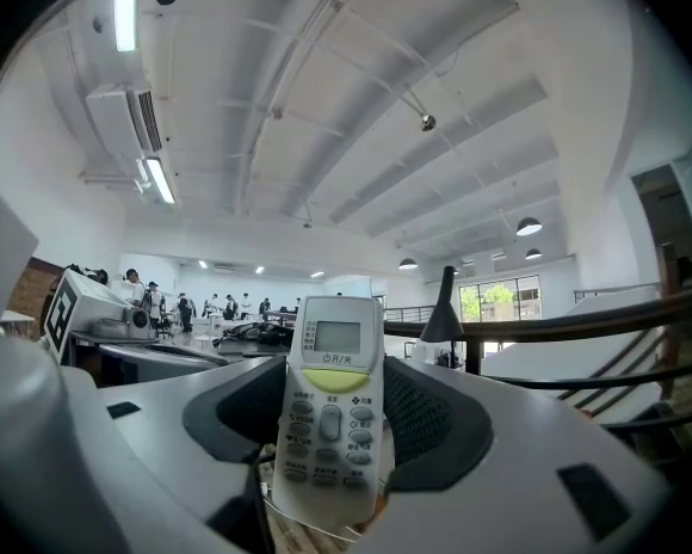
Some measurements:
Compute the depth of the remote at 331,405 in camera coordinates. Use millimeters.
78 mm
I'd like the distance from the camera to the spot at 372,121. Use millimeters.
2001 mm
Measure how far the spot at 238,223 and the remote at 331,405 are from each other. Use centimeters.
472.7 cm
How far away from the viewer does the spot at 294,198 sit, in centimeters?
381.0 cm
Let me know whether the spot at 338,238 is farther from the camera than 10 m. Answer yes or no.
No
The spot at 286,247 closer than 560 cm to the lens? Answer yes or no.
Yes
